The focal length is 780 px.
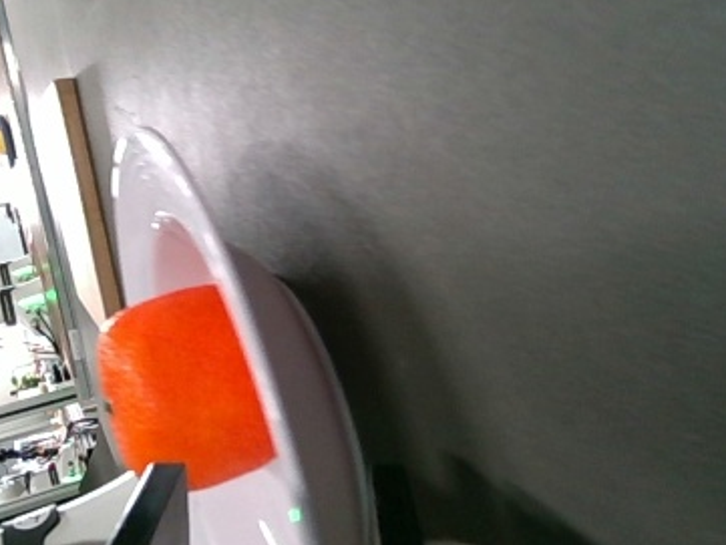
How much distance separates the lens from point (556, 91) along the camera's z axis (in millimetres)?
117

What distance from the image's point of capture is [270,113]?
0.749ft

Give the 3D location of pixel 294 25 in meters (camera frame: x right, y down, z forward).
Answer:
(-0.018, -0.064, 0.198)

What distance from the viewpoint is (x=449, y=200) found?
5.96 inches

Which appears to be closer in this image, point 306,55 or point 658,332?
point 658,332

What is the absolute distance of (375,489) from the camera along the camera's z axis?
0.15 metres

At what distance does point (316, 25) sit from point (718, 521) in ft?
0.44

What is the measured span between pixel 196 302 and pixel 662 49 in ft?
0.58

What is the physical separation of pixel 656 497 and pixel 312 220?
124 mm

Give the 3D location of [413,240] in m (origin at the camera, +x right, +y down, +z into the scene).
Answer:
(0.010, -0.007, 0.168)

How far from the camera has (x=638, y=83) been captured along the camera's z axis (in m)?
0.10

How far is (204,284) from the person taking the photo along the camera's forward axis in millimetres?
260

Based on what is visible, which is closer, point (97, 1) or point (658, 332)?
point (658, 332)

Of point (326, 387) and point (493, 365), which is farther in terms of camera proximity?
point (326, 387)

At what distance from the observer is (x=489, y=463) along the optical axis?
16.0 cm

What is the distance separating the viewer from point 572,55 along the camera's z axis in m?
0.11

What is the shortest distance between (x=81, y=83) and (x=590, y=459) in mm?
560

